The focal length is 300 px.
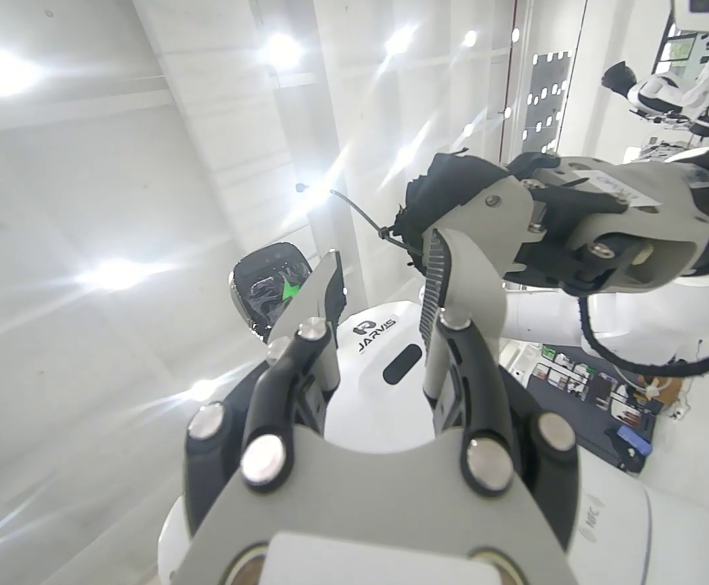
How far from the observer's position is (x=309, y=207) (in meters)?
2.96

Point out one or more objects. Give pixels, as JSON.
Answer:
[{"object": "thin black zip tie", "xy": [366, 221]}]

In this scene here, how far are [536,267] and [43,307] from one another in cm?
288.8

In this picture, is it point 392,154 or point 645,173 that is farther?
point 392,154

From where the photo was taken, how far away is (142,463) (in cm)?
310.9

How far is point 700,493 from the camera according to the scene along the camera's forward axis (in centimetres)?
140.5

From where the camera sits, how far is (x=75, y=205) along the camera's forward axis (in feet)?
6.72

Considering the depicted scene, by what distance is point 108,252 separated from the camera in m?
2.22

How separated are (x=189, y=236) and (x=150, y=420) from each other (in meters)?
1.67

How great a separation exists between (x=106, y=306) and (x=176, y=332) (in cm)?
59.9

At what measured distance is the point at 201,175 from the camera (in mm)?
2356

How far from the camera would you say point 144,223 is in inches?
90.23

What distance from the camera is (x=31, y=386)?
2361mm

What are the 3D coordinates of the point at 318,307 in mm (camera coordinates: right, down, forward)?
(-13, 5, 117)

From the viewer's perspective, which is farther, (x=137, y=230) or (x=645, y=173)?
(x=137, y=230)

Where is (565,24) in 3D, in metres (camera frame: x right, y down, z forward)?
(3.421, -4.343, 3.929)

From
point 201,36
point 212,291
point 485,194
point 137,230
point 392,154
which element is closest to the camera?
point 485,194

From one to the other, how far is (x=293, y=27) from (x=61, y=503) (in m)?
4.24
